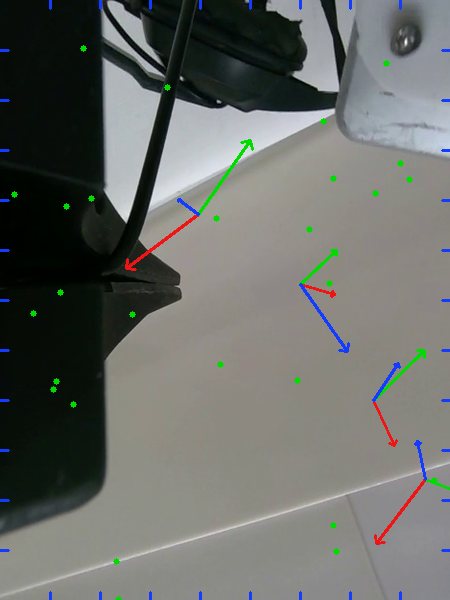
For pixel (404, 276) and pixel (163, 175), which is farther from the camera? The more distant is pixel (163, 175).
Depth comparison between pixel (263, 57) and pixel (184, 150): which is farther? Pixel (184, 150) is the farther one.
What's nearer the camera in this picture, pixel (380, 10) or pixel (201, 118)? Closer: pixel (380, 10)
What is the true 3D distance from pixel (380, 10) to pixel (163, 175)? Straight line: 0.642 m.
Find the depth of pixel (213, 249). Looks like 0.650 m.
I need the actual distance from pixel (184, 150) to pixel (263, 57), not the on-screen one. Looks like 0.447 m.
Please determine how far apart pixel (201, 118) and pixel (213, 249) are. Around 0.207 m.
